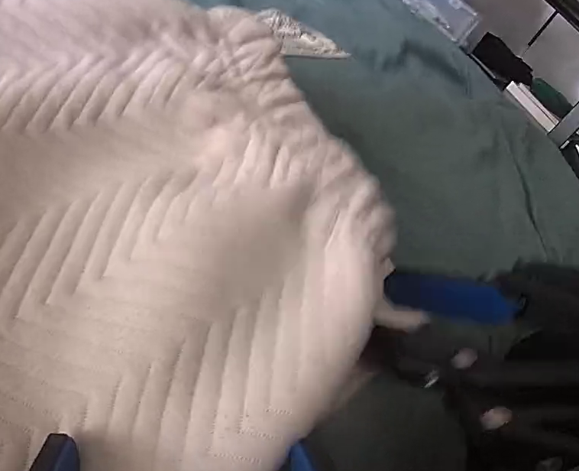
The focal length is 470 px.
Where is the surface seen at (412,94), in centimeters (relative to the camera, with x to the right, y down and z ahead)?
(12.3, -13.7, 42.7)

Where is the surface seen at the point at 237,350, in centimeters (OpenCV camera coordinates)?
(-1.4, 3.2, 12.7)

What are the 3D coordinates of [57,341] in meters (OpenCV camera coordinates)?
(-0.059, 0.026, 0.106)

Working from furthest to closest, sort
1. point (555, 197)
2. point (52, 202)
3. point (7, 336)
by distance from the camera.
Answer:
point (555, 197), point (52, 202), point (7, 336)

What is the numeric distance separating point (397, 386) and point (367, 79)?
0.926 feet

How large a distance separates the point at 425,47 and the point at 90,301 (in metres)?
0.526

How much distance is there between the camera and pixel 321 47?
38.7 centimetres

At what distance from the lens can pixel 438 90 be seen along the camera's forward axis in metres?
0.472

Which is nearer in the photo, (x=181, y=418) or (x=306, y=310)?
(x=181, y=418)

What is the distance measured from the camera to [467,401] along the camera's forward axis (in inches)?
5.45

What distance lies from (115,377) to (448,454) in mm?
159

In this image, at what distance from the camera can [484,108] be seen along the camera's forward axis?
0.518m

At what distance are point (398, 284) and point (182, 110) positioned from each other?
4.18 inches

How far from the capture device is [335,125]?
30.5cm

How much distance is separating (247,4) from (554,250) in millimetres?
372

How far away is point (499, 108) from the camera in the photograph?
0.545 m

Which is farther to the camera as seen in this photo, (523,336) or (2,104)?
(523,336)

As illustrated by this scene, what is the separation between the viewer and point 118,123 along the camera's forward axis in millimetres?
145

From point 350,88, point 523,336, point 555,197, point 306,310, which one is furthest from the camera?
point 555,197

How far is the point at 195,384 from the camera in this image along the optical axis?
0.383ft

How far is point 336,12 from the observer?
480mm

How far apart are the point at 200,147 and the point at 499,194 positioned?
1.088 ft

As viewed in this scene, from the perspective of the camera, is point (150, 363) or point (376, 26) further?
point (376, 26)
